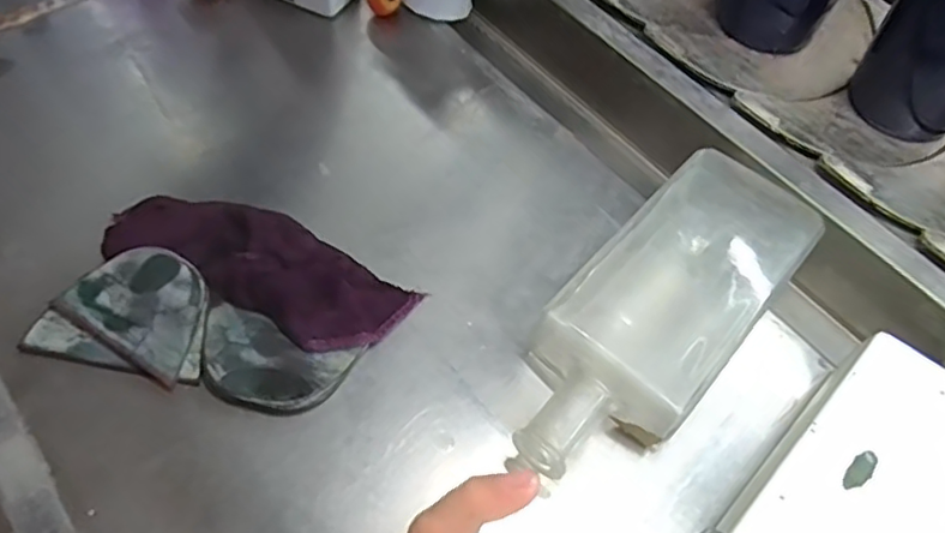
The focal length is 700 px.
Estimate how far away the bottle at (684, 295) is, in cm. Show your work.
Endpoints: (757, 174), (533, 472)
Actual size: about 21.0 cm
Apparent size = sqrt((757 - 533)^2 + (472 - 174)^2) = 373 px
Distance from the camera = focal length * actual size / apparent size = 700 * 21.0 / 373 = 39.4 cm
